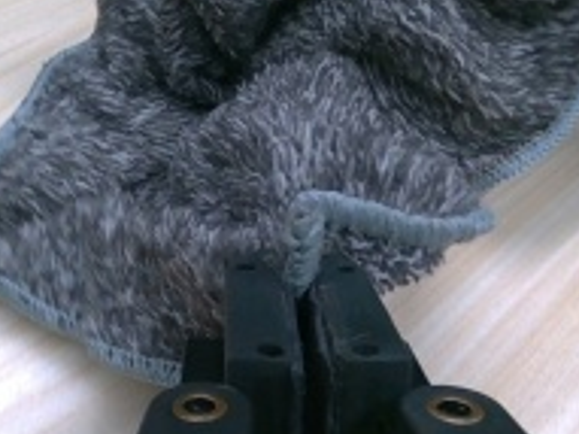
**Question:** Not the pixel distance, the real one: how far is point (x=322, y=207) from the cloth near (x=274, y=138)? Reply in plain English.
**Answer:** Straight line: 4.0cm.

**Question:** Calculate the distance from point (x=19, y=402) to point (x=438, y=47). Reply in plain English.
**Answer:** 14.0cm

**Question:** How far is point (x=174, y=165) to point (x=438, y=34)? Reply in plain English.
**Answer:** It comes to 7.6cm.

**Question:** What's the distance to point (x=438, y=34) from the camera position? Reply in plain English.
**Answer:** It's roughly 17.9cm from the lens.

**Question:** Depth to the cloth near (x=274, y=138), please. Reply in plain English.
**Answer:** I'd estimate 15.2cm.

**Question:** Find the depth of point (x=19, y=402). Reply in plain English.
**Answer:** The depth is 15.6cm.

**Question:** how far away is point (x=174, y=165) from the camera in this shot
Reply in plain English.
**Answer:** Approximately 16.6cm.

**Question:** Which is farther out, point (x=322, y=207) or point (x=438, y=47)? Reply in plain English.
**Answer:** Looks like point (x=438, y=47).

